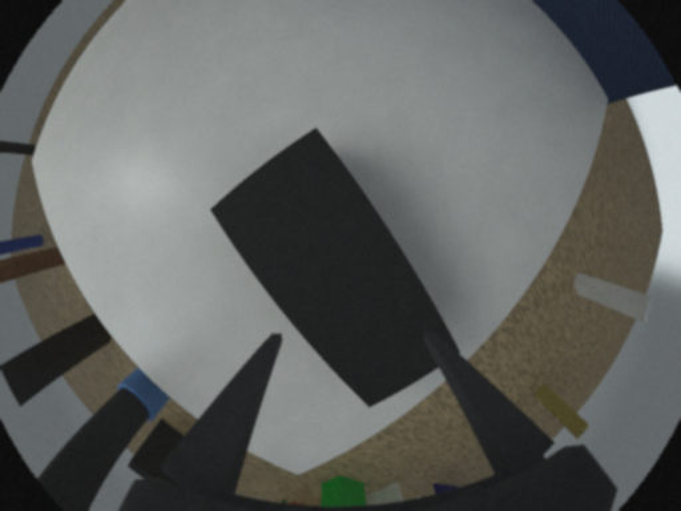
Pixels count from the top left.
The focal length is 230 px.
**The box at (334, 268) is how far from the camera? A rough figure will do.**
170 mm

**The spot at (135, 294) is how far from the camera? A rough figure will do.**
229 mm

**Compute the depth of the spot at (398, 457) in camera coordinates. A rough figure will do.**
1470 mm

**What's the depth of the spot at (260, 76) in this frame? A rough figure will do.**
192 mm

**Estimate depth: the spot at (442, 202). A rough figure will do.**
220 mm

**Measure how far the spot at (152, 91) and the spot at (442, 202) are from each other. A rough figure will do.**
393 mm

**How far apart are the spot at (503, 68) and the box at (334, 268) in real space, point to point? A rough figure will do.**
347 mm

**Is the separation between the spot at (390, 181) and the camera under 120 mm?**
nope

